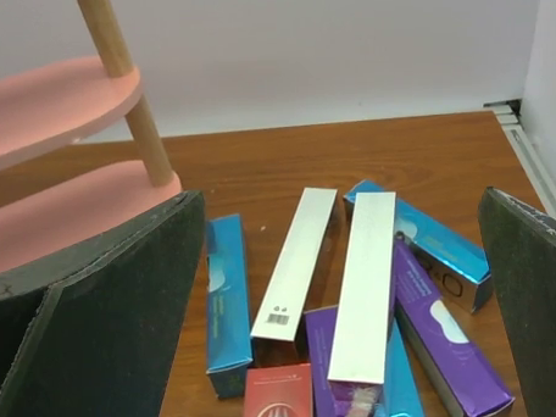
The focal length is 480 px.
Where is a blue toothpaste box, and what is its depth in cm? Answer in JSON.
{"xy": [228, 359], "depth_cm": 40.9}
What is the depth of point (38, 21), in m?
0.699
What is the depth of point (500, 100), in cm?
80.6
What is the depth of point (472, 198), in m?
0.614
